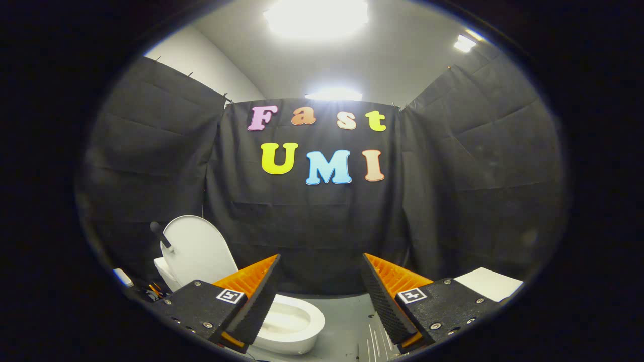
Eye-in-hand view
Q: Point [246, 194] to point [265, 245], how far? Report lengths in feet.
A: 1.6
Q: Find the depth of point [327, 272]. Report lengths in feet.
A: 3.9
Q: Quick one: depth of point [245, 121]? Report lengths in feet.
A: 4.4
Q: Point [296, 186] is how far from point [333, 203]? Report lengths in feet.
A: 1.1
